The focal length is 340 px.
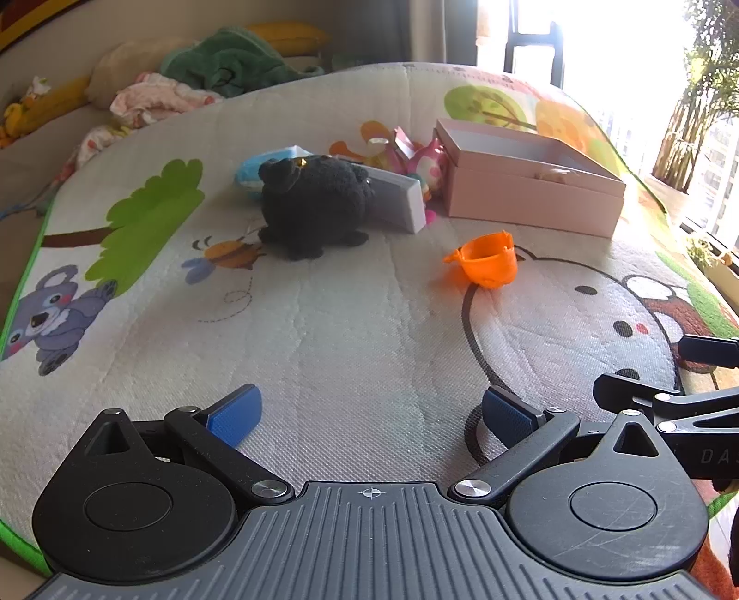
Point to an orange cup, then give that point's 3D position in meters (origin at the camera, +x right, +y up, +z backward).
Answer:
(485, 261), at (0.076, 0.029, -0.218)

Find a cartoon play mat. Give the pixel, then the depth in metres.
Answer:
(351, 333), 0.198 metres

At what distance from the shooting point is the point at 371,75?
0.488 metres

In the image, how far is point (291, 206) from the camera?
0.231 m

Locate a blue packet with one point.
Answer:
(252,169)

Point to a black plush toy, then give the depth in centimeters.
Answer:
(314, 208), 23.5 centimeters

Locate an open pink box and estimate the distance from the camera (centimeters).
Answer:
(531,194), 30.1 centimeters

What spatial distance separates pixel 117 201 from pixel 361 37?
0.987 meters

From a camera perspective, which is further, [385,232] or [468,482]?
[385,232]

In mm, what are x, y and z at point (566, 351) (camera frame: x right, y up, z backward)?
(121, -29, -187)

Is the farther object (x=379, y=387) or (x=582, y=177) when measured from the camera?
(x=582, y=177)

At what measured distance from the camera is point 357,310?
0.214 m

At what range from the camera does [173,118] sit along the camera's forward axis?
43.2 centimetres

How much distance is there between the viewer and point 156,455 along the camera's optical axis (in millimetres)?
82

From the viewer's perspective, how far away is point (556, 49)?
186.1 cm

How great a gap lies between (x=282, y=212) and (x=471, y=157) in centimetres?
17.7

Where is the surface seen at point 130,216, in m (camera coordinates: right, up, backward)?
(-0.300, 0.111, -0.347)

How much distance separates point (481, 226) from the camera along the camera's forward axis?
1.036 feet

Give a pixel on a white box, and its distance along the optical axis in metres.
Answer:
(397, 203), 0.282 metres

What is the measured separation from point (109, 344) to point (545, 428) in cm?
24.3

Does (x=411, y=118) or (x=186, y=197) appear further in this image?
(x=411, y=118)

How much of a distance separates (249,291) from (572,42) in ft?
10.069

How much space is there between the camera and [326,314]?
211 millimetres
